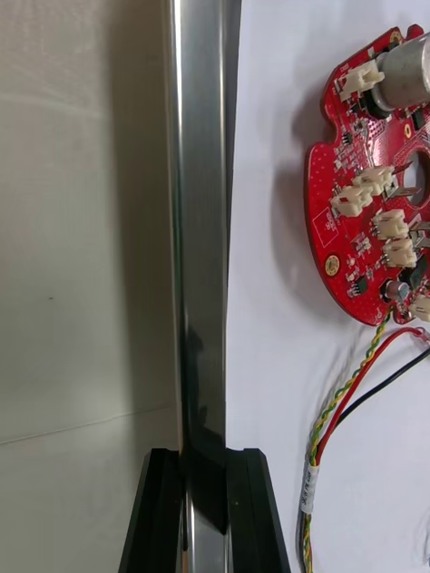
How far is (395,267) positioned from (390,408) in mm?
77

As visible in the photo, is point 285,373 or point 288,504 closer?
point 285,373

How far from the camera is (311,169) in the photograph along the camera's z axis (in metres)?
0.113

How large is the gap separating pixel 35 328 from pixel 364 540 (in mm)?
207

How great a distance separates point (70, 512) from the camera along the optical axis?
11.8cm

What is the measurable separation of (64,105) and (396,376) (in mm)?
170

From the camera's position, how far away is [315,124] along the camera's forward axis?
11.9cm

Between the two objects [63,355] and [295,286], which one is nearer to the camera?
[63,355]

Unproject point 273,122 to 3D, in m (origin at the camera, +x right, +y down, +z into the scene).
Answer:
(0.018, -0.052, 0.113)

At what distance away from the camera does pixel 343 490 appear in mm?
177

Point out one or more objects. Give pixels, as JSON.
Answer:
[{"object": "metal tray", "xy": [199, 222]}]

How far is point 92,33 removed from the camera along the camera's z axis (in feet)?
0.288

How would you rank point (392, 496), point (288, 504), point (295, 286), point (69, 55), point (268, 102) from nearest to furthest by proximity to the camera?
point (69, 55) → point (268, 102) → point (295, 286) → point (288, 504) → point (392, 496)

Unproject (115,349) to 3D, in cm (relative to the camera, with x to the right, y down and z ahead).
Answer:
(-3.1, 2.0, 11.1)

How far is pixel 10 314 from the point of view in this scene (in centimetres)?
9.5

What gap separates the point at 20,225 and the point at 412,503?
243 mm

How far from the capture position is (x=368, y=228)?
12.7cm

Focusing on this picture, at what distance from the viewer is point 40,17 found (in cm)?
8.3
